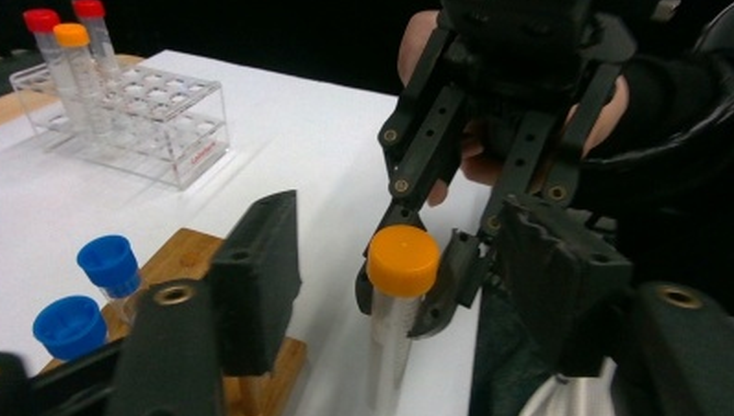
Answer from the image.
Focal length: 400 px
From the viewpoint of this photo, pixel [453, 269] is 133 millimetres away.
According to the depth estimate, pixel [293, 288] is 96 millimetres from the camera.
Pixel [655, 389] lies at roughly 58 millimetres from the camera.
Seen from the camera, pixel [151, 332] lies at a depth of 57 millimetres.
